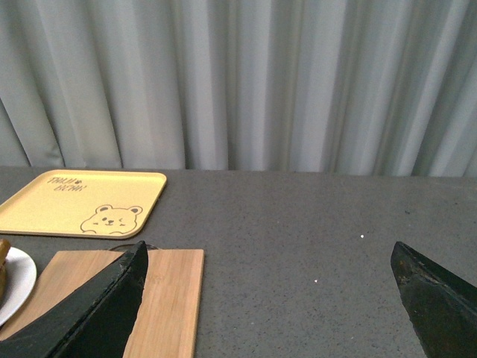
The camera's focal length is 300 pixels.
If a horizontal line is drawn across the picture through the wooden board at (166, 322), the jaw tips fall above it.
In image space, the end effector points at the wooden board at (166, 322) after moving down.
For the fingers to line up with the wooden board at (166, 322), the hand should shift 0.10 m left.
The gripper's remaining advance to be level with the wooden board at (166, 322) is 0.15 m.
